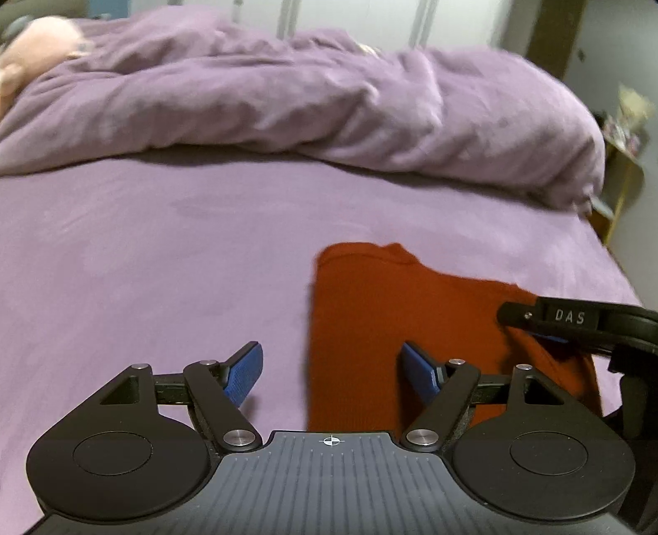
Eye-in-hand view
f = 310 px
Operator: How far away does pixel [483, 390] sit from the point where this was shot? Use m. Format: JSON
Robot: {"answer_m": 0.087}
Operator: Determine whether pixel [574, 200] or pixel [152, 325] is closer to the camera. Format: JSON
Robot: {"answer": "pixel [152, 325]"}
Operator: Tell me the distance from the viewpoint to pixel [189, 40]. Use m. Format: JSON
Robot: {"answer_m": 0.445}
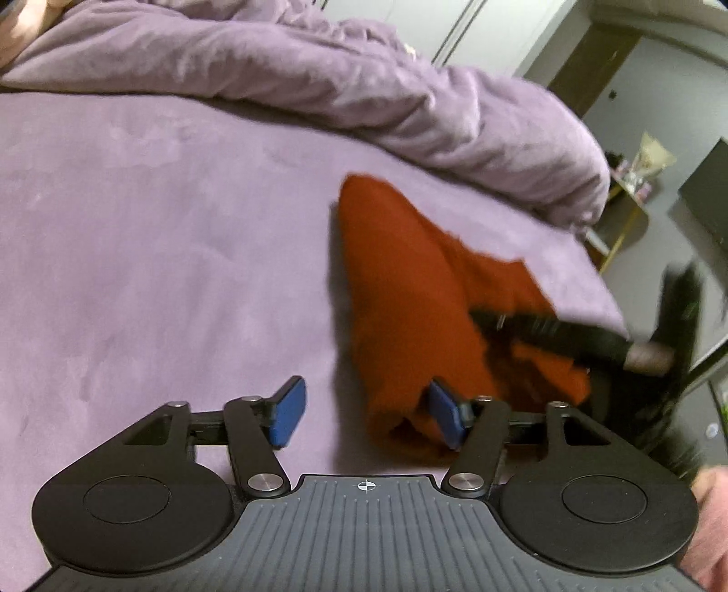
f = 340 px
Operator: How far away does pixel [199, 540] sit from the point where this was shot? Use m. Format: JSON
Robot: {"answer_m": 0.042}
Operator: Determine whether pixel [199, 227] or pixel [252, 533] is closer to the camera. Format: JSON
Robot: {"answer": "pixel [252, 533]"}
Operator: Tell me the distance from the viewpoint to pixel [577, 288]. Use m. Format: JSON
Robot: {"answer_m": 0.526}
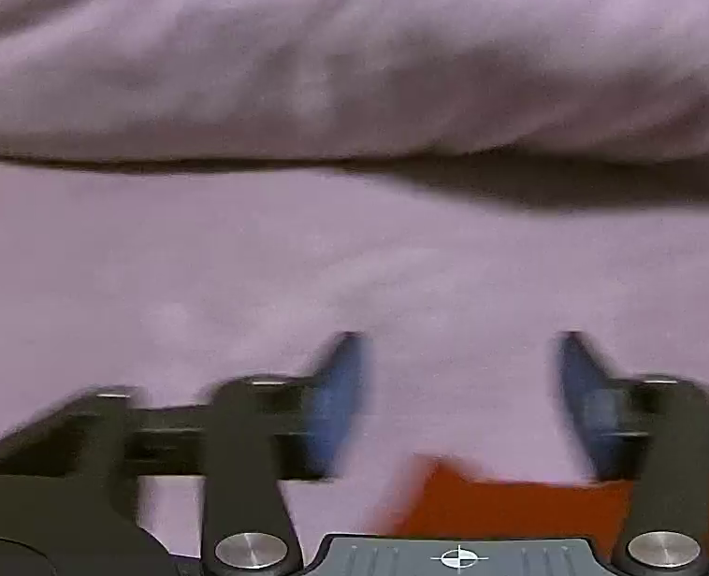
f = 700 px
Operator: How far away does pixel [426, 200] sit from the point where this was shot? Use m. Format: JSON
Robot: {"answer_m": 0.400}
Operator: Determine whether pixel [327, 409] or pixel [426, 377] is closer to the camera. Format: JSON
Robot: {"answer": "pixel [327, 409]"}
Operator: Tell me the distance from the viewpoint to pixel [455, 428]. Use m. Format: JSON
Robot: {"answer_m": 0.273}
